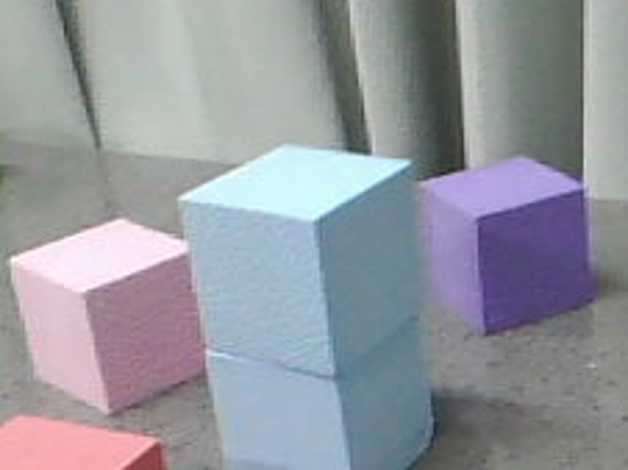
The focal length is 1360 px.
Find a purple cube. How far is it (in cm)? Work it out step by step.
Position in the image: (507, 232)
Opposite edges: (495, 164), (521, 323)
Size in the image = √((521 − 495)² + (323 − 164)²) = 161 px
Real size ≈ 7.9 cm
Distance from the camera = focal length × real size / size in the image = 1360 × 7.9 / 161 = 66.7 cm
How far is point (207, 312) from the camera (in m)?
0.503
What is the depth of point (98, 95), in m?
0.942
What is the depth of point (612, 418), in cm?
56.8
